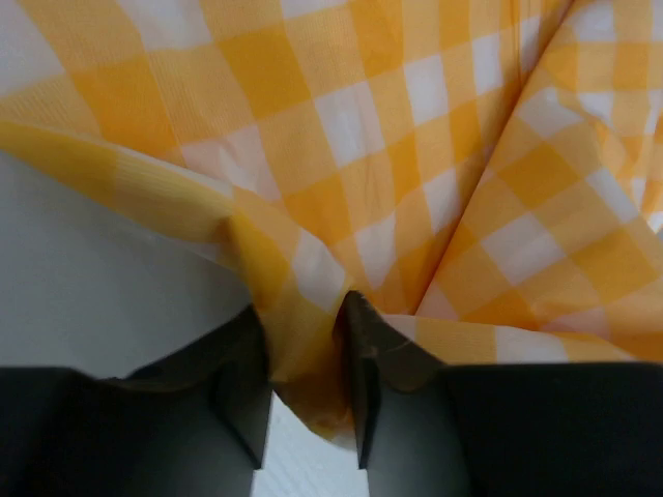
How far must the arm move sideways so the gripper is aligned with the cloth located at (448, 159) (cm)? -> right by 5.9
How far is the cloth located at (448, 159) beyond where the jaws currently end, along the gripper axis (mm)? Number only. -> 70
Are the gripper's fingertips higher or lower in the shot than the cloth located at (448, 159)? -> lower
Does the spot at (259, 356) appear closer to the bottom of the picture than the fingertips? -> yes
